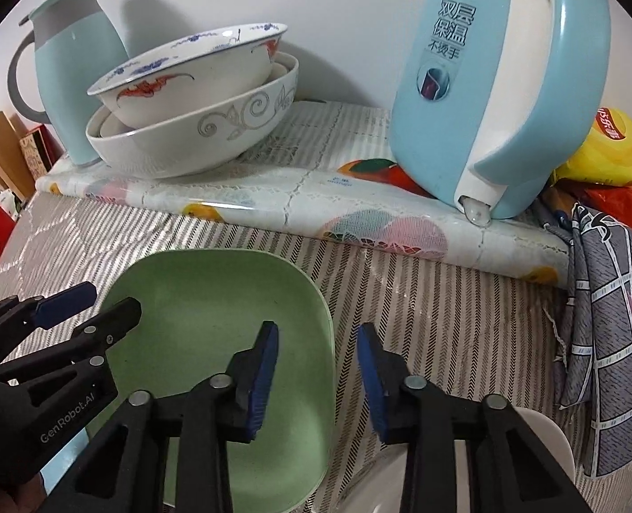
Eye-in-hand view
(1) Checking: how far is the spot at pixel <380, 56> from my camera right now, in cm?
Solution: 22.8 cm.
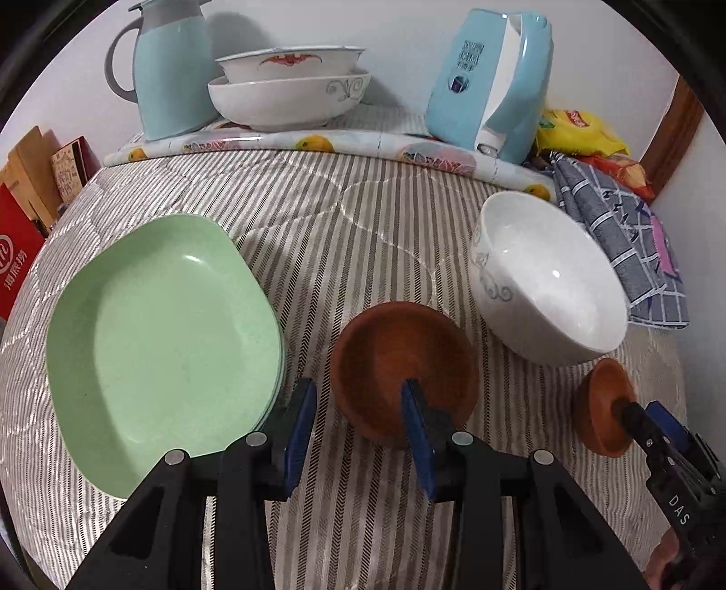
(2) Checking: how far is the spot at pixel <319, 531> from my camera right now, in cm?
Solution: 10.8 cm.
